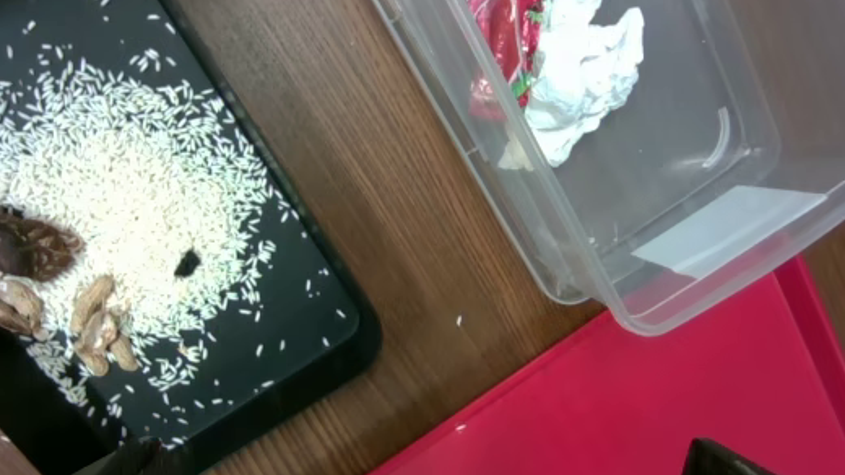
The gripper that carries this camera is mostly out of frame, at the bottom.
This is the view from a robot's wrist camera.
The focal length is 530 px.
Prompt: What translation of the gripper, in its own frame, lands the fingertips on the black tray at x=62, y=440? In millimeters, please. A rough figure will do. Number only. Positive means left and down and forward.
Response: [207, 138, 153]

